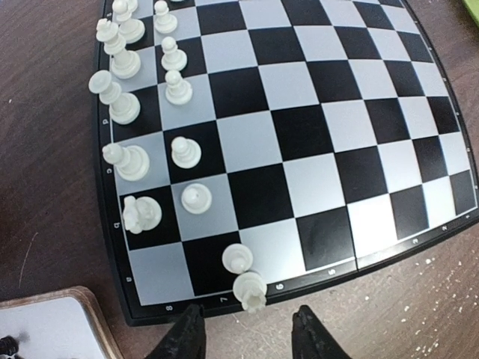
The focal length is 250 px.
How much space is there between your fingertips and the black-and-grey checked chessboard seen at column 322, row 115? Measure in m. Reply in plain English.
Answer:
Straight-line range from the fingertips to the black-and-grey checked chessboard seen at column 322, row 115: 0.117 m.
